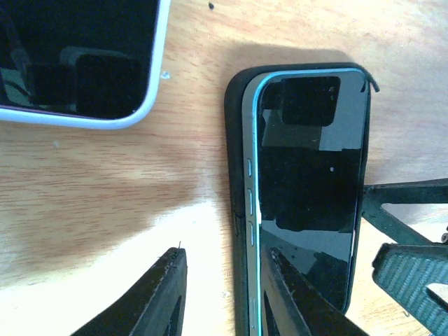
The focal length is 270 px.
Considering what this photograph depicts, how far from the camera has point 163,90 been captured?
10.1 cm

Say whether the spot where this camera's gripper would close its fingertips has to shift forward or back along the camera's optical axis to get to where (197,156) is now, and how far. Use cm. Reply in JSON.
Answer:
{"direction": "forward", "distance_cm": 1.8}

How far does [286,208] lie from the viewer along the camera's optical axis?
0.393 feet

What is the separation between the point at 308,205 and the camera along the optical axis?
12.7 cm

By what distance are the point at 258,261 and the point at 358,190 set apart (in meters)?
0.069

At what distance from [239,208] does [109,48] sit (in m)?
0.075

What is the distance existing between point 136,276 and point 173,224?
0.085 ft

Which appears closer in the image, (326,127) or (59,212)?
(59,212)

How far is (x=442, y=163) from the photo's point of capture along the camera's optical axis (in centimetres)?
19.8

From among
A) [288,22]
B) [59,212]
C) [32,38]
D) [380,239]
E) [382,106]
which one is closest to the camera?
[32,38]

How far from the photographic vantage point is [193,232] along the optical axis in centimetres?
12.1

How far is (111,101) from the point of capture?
0.084m

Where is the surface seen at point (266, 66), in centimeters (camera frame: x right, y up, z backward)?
(1.8, 4.1, -11.1)

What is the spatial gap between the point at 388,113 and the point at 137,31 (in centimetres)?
14.5

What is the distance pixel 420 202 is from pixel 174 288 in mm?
139

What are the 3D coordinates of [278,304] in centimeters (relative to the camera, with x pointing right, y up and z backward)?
(1.6, -4.0, -7.7)

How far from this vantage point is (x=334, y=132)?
0.123 meters

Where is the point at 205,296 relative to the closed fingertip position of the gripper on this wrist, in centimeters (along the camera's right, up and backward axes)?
(-0.9, -2.9, -3.7)

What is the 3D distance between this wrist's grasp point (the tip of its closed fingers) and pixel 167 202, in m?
0.034

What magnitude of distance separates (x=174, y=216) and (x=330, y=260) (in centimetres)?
8.9

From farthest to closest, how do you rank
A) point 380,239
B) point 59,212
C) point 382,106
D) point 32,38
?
point 380,239 > point 382,106 > point 59,212 > point 32,38

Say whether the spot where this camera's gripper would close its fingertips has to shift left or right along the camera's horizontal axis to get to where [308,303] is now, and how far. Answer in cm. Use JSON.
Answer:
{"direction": "right", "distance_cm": 1.8}

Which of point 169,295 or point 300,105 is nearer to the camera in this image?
point 169,295

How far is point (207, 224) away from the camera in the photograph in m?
0.123

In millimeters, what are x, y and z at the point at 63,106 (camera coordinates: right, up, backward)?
(-46, 17, -79)

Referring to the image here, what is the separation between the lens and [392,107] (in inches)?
6.30
